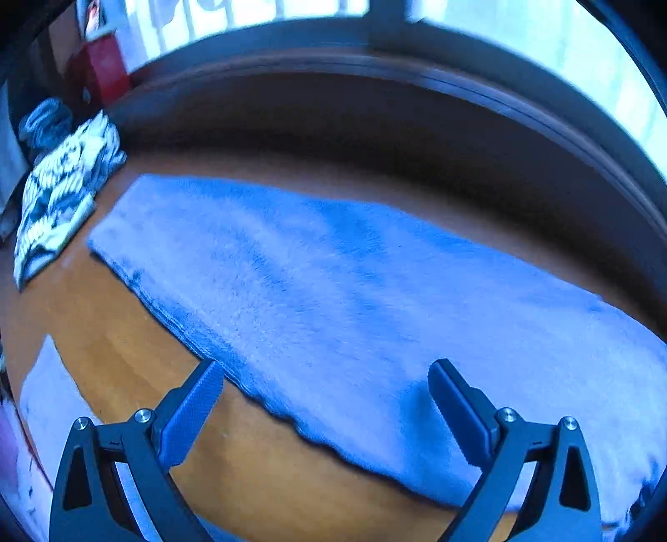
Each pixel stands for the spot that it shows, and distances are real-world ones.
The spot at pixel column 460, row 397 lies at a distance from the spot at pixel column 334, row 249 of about 10.9 centimeters.
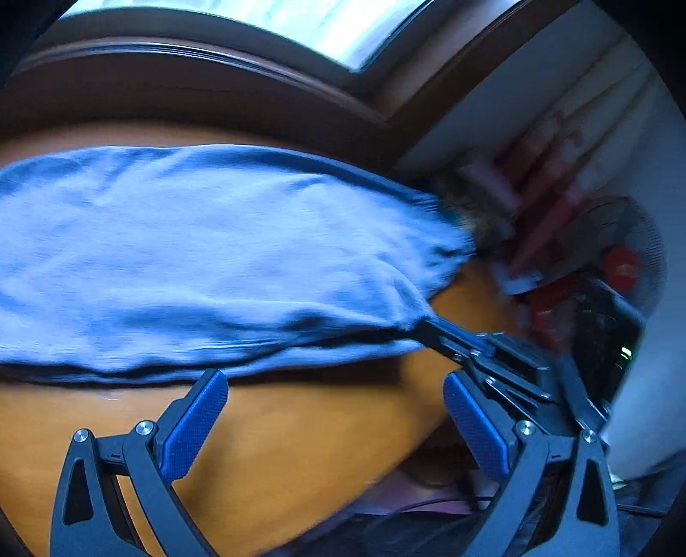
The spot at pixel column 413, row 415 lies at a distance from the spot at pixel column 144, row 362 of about 21.8 centimeters.
